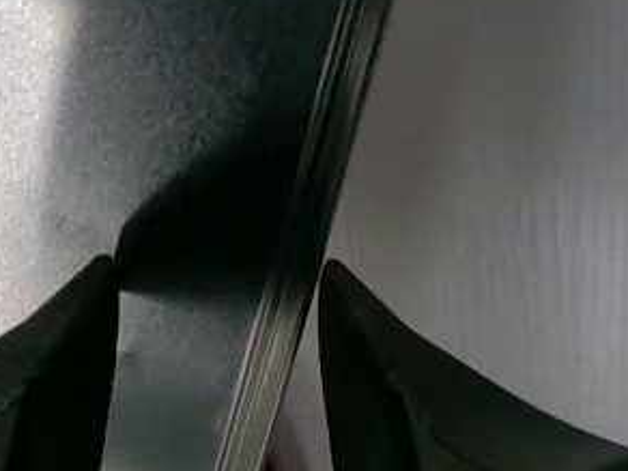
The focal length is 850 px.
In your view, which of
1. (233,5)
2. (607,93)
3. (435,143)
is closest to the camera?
(233,5)

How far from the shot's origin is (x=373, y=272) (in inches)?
9.64

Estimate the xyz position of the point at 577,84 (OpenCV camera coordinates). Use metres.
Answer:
(0.062, -0.036, 0.203)

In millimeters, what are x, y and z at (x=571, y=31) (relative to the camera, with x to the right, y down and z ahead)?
(60, -48, 200)

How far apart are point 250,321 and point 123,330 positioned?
0.080 feet

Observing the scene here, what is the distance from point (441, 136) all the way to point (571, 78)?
0.035 meters

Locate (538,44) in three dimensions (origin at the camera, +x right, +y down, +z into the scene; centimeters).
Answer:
(5.3, -4.6, 20.4)

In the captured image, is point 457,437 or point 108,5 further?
point 108,5

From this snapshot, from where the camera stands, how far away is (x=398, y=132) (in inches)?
8.91

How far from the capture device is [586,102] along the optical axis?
204mm

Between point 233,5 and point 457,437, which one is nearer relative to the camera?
point 457,437

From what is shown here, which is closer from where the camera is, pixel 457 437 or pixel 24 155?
pixel 457 437

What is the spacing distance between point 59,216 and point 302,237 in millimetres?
44

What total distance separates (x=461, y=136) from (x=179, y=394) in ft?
0.341

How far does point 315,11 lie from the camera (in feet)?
0.430

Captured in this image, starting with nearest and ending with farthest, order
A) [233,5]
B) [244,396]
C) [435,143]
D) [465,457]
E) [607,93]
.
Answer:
1. [465,457]
2. [233,5]
3. [244,396]
4. [607,93]
5. [435,143]

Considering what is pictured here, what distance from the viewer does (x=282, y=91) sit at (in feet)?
0.446

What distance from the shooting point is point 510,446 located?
0.074 metres

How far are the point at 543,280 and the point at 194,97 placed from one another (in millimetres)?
122

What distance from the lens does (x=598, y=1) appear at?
7.67 inches

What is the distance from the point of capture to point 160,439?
0.533 ft

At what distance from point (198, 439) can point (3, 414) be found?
86mm

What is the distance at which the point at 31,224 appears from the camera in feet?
0.487
